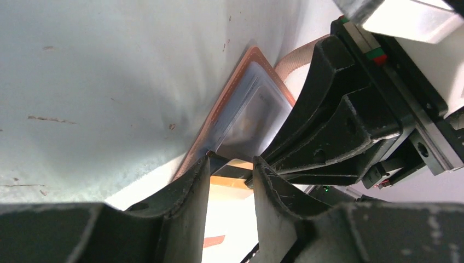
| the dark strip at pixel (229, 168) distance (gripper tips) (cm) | 1.5 |
